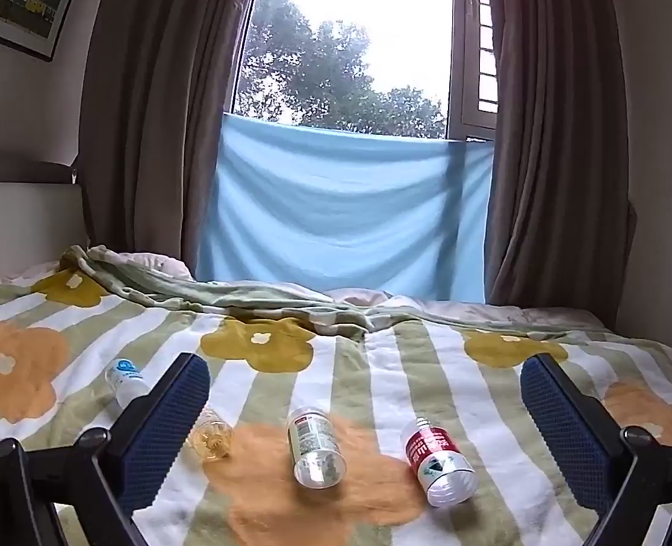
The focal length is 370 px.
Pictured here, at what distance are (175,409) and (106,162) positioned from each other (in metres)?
1.37

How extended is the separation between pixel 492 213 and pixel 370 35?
2.763ft

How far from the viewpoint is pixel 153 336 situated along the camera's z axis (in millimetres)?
714

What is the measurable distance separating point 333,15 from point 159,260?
112.8 centimetres

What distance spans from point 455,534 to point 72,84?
1684mm

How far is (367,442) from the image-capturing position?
1.611 feet

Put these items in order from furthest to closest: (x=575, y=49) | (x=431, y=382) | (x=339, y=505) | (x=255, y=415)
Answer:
(x=575, y=49) → (x=431, y=382) → (x=255, y=415) → (x=339, y=505)

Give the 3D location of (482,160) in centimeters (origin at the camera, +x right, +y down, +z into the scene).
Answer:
(55.8, -42.8, 129.2)

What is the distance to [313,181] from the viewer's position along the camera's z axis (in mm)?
1328

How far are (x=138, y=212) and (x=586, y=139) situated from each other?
161.9cm

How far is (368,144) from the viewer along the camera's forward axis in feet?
4.29

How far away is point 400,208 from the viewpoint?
134.2 cm

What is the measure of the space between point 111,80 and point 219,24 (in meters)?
0.46

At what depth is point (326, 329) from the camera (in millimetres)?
840

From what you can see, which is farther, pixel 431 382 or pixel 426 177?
pixel 426 177

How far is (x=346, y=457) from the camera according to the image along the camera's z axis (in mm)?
453

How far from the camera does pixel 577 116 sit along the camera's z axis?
3.459 ft

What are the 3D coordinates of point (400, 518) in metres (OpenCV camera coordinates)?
(0.066, 0.274, 0.342)

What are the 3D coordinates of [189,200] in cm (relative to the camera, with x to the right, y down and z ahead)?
(-50.7, -24.2, 119.4)

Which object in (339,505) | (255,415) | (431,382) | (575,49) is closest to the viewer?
(339,505)

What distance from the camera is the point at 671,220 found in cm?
82.2

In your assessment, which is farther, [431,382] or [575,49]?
[575,49]
